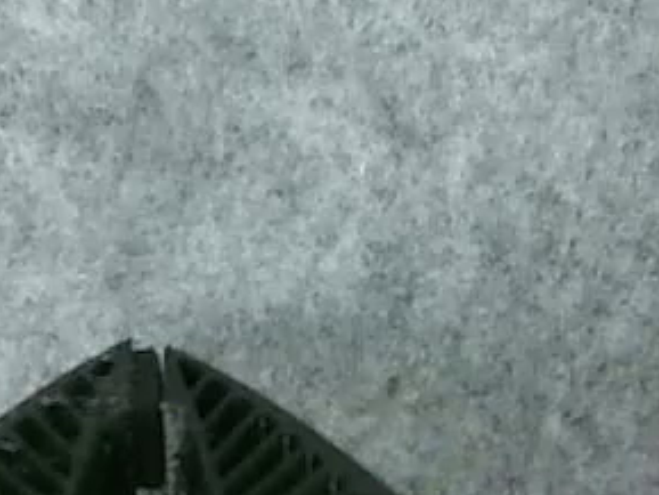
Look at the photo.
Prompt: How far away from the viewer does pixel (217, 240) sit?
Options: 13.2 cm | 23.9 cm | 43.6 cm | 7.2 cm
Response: 13.2 cm

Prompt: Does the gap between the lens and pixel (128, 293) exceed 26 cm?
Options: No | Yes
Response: No

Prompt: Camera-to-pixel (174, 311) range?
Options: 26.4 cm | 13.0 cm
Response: 13.0 cm

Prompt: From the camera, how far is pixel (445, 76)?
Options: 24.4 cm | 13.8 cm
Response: 13.8 cm

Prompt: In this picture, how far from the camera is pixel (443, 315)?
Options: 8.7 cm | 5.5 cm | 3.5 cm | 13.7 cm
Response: 13.7 cm

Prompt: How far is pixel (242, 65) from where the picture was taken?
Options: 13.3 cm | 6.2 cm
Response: 13.3 cm

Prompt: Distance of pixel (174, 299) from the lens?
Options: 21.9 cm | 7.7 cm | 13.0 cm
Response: 13.0 cm

